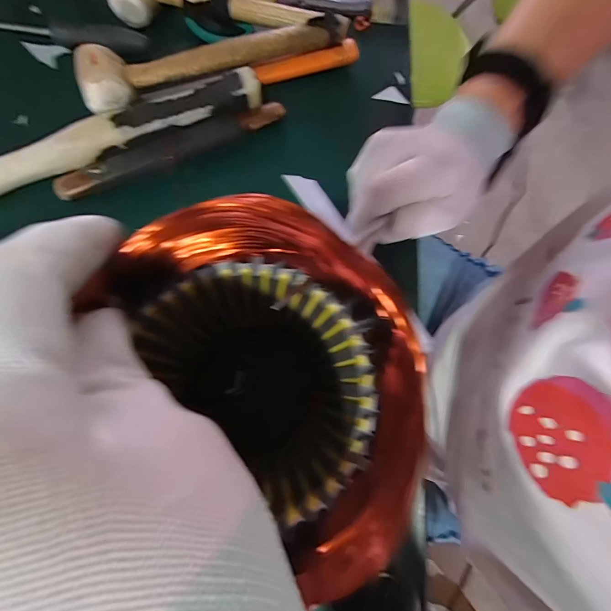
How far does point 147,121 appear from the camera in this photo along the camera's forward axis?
0.281m

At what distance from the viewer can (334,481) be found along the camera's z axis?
0.389 feet

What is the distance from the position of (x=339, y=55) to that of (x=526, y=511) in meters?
0.427

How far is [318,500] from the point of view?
0.116m

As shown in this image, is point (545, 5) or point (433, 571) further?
point (433, 571)

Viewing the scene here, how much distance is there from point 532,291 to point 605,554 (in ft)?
0.528

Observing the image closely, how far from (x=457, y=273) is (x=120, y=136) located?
1.605ft

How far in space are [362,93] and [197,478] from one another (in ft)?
1.301

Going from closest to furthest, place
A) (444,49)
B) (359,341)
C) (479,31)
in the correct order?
(359,341) < (444,49) < (479,31)

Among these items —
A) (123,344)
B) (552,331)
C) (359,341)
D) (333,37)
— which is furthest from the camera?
(333,37)

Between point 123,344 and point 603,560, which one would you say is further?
point 603,560

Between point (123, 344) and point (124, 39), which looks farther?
point (124, 39)

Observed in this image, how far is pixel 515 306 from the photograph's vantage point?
0.244 metres

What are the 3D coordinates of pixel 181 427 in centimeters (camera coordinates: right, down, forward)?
(-3.4, 3.4, 8.1)

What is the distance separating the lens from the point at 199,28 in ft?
1.098

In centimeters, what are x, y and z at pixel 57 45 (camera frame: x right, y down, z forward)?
(-27.5, -28.8, 32.6)

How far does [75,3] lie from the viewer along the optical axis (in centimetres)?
35.4

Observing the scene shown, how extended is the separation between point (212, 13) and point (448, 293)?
0.489 metres

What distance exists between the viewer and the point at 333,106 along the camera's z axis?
326mm

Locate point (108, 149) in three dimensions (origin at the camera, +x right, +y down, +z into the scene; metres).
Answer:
(-0.190, -0.150, 0.284)

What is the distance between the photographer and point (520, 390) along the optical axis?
191 millimetres

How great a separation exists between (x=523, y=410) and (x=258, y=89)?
355mm

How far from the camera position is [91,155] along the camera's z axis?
0.277 m
